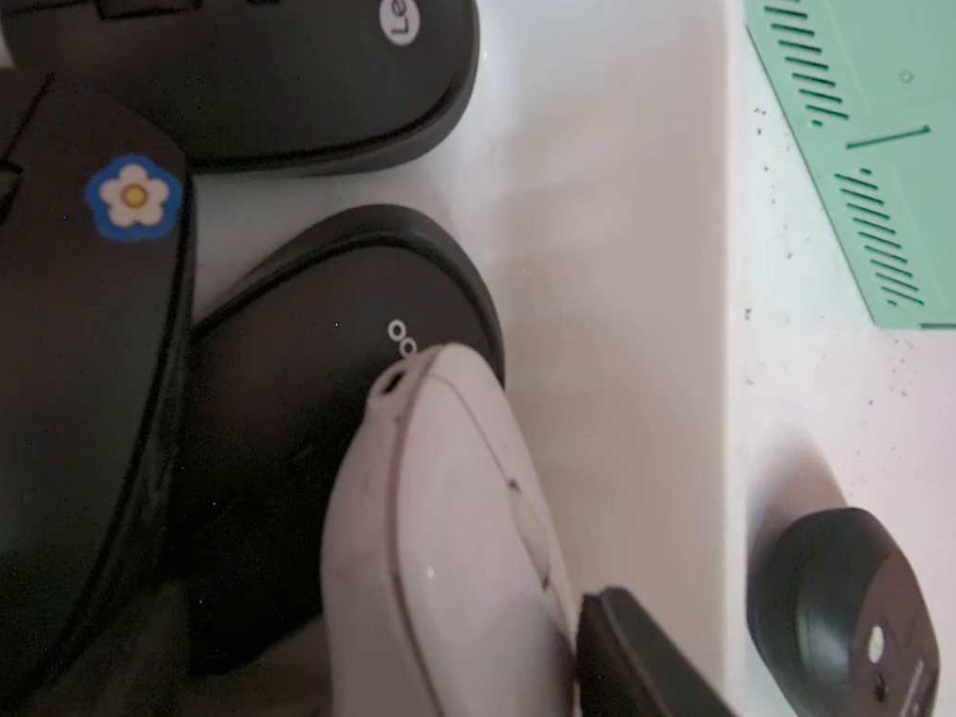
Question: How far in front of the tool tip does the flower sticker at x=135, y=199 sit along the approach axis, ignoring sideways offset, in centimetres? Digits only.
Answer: 2.2

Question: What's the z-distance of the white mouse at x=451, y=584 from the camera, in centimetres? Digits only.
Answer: 7.8

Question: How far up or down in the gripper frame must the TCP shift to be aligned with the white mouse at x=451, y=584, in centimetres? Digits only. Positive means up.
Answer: +2.0

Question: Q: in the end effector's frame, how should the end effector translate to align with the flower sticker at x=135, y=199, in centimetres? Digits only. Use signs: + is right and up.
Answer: [-3.8, +5.6]

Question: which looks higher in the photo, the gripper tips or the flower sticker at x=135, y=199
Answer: the flower sticker at x=135, y=199

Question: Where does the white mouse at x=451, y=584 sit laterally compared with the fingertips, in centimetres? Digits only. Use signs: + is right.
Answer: +0.7

